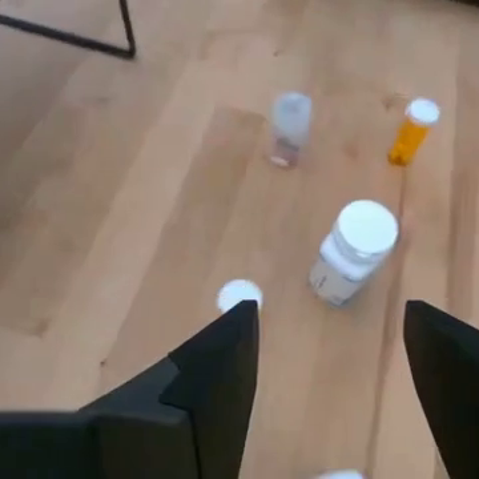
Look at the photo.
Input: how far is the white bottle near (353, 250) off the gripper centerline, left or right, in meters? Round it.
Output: Right by 0.03 meters
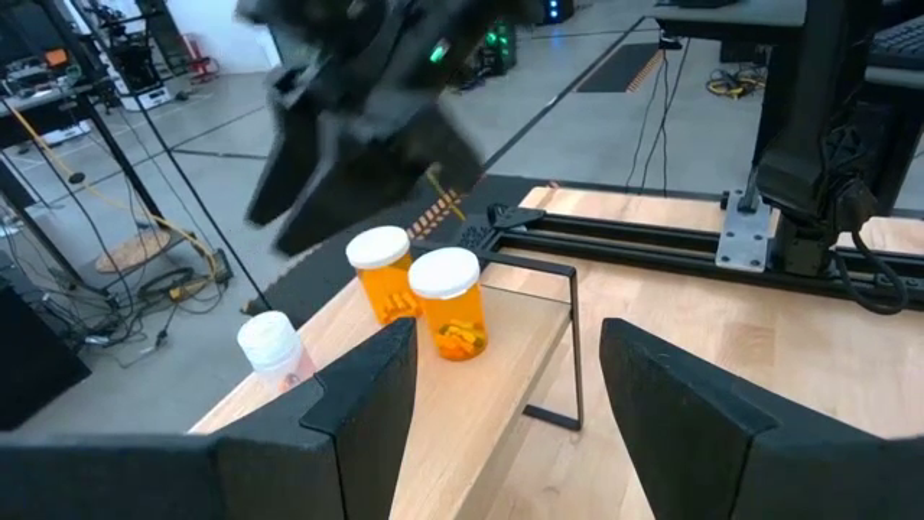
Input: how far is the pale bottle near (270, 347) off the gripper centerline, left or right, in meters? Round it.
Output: Left by 0.13 meters
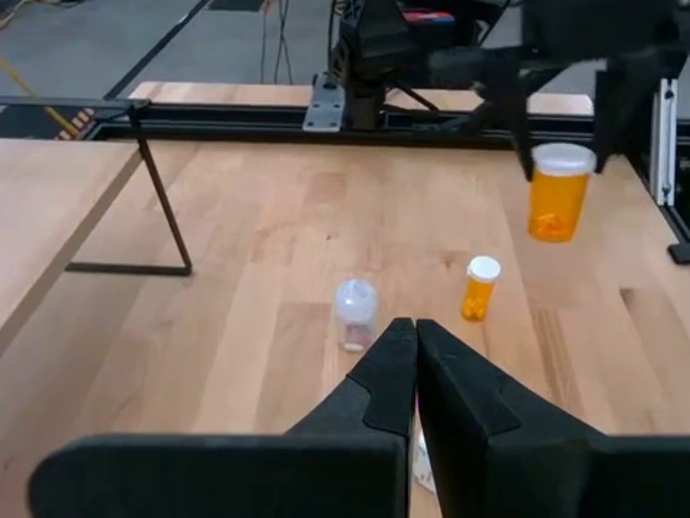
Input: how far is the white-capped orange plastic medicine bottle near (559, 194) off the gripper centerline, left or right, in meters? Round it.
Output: Right by 0.13 meters
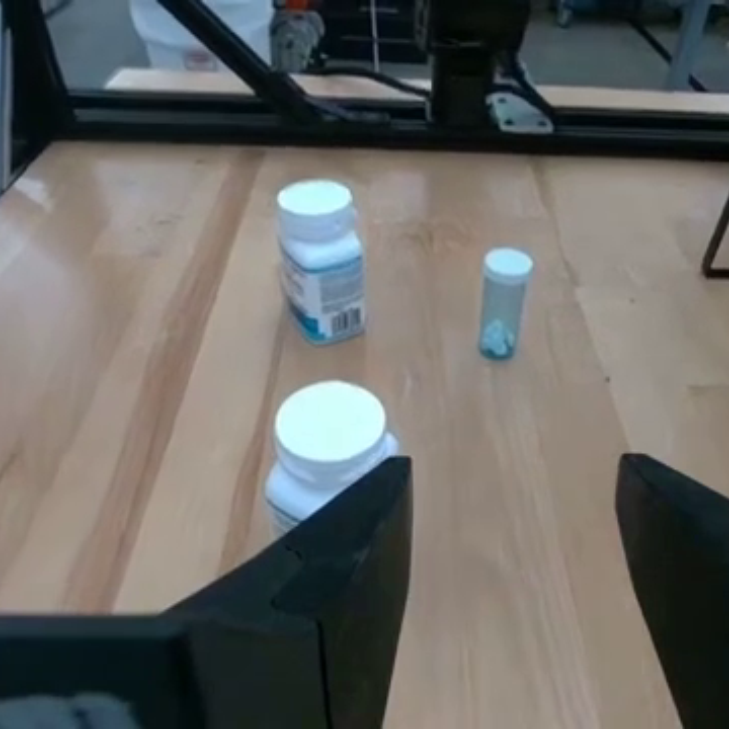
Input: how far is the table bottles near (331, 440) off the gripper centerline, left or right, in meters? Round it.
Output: Left by 0.05 meters
